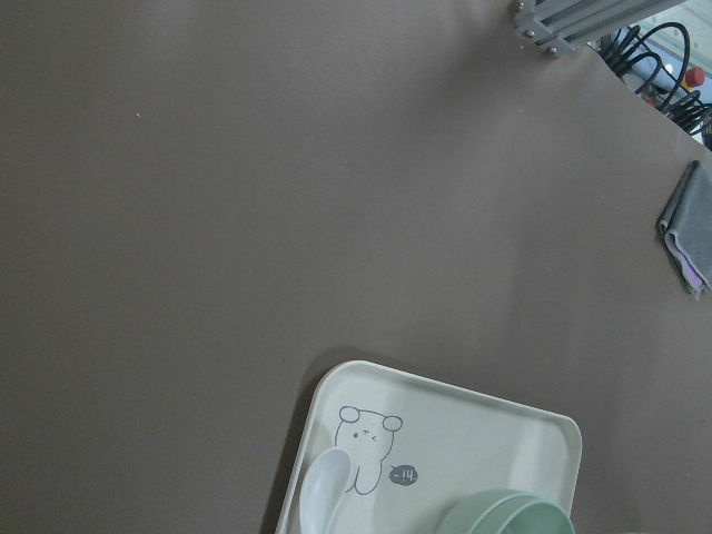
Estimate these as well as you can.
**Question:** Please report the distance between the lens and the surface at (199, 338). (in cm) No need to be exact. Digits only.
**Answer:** 34

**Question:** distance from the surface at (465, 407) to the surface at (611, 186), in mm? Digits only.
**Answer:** 297

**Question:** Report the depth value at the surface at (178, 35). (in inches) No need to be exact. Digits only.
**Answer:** 13

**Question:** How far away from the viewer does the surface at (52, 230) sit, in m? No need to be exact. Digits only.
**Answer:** 0.29

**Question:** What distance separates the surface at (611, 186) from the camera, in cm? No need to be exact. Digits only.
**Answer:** 56

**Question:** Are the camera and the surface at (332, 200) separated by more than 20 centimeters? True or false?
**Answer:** true

